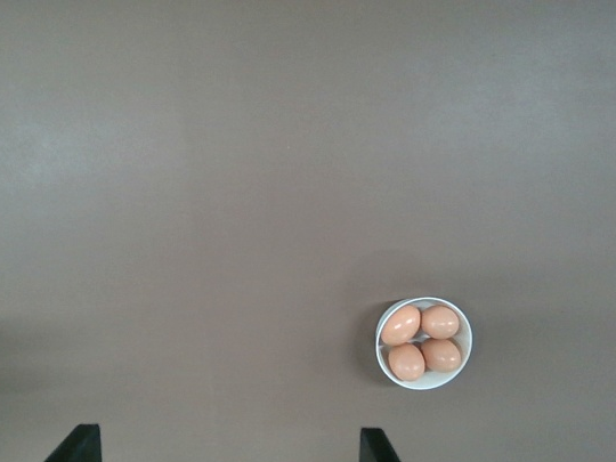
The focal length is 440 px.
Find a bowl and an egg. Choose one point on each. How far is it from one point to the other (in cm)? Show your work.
Bowl: pixel (431, 379), depth ≈ 54.9 cm
Egg: pixel (400, 327), depth ≈ 54.2 cm
Gap in the image plane ≈ 7.7 cm
Depth gap = 54.9 - 54.2 = 0.7 cm
Total distance = √(gap in the image plane² + depth gap²) = √(7.7² + 0.7²) = 7.7 cm
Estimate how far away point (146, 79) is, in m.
0.527
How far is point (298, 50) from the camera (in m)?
0.522
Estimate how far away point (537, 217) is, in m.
0.557
